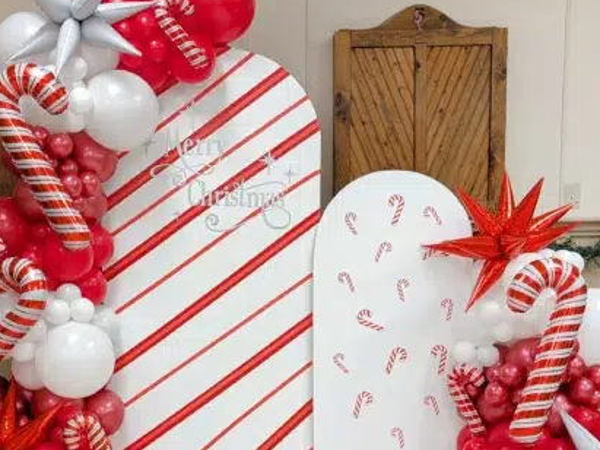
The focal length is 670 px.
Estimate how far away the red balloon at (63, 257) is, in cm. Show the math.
Edges: (41, 258), (94, 258)
Actual size ≈ 18.9 cm
Size in pixels = 94 − 41 = 53 px
Distance = focal length × actual size ÷ size in pixels = 670 × 18.9 ÷ 53 = 238.9 cm
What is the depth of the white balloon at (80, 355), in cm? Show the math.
Edges: (34, 359), (115, 359)
Actual size ≈ 29.0 cm
Size in pixels = 115 − 34 = 81 px
Distance = focal length × actual size ÷ size in pixels = 670 × 29.0 ÷ 81 = 239.9 cm
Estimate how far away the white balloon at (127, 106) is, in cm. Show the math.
Edges: (121, 69), (121, 153)
Actual size ≈ 30.2 cm
Size in pixels = 153 − 69 = 84 px
Distance = focal length × actual size ÷ size in pixels = 670 × 30.2 ÷ 84 = 240.9 cm
